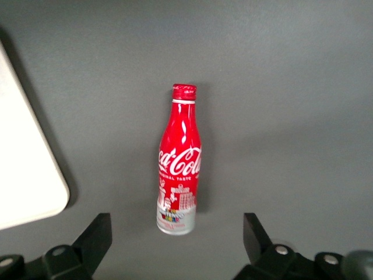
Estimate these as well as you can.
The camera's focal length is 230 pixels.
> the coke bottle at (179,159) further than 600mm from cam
no
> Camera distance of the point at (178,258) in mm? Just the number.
347
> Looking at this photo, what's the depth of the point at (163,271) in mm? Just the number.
353
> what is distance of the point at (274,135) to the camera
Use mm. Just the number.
300
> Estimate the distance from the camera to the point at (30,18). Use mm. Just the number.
262
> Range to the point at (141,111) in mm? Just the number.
291
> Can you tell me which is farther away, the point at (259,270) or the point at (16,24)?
point at (16,24)
